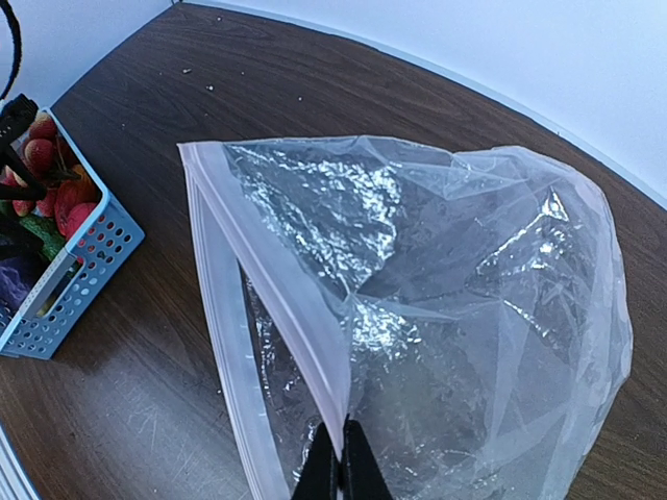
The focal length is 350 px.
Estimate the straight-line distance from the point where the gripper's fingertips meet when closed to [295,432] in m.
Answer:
0.170

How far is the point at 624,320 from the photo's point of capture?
252 mm

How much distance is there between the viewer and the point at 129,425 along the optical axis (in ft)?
0.853

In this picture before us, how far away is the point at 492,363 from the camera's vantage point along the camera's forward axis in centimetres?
25.7

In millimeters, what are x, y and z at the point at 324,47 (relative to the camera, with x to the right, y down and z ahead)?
(-19, -277, 435)

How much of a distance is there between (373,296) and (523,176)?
20.5cm

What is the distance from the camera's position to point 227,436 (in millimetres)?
253

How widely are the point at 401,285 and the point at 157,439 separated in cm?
25.5

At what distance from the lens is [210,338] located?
0.289 metres

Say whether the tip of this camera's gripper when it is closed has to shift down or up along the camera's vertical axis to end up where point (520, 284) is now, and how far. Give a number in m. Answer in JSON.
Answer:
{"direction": "up", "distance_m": 0.022}

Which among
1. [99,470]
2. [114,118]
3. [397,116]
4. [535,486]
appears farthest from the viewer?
[114,118]

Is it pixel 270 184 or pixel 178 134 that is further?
pixel 178 134

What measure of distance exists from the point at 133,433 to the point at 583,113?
0.576 m

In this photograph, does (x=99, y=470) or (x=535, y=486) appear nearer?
(x=535, y=486)

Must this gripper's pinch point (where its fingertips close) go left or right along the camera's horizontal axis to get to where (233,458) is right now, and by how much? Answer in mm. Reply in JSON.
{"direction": "left", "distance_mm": 87}

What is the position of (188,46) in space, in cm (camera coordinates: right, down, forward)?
(-25.1, -33.6, 48.7)

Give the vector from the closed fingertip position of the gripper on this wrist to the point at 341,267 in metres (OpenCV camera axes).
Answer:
(0.000, -0.039, 0.195)

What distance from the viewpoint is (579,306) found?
0.266 metres

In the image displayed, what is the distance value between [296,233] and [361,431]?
0.725ft

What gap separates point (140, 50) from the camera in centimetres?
51.1

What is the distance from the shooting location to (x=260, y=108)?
39.5 centimetres

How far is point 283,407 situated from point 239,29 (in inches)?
21.55

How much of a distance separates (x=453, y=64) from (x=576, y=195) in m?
0.223

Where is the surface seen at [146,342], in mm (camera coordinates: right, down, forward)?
(-181, 89, 292)

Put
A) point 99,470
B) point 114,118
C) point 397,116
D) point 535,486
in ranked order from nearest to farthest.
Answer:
point 535,486, point 99,470, point 397,116, point 114,118

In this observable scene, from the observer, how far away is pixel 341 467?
2.84 inches

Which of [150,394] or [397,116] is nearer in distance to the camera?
[150,394]
